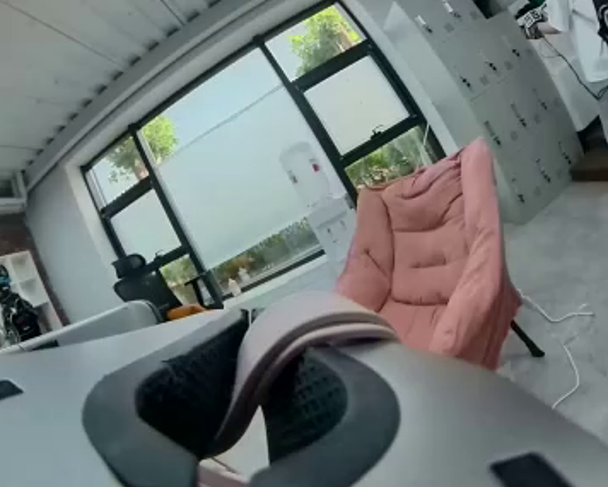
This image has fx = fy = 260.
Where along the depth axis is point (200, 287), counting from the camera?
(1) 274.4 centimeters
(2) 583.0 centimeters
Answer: 1
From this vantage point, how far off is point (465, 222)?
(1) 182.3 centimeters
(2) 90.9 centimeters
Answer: 2
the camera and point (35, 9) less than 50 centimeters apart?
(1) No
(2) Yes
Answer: 1
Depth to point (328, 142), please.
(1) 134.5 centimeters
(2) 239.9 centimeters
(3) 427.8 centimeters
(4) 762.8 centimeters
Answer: 2
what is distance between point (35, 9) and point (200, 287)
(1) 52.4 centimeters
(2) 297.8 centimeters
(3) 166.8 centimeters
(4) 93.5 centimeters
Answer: 2
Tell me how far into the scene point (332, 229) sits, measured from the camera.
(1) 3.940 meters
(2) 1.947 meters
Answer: 2
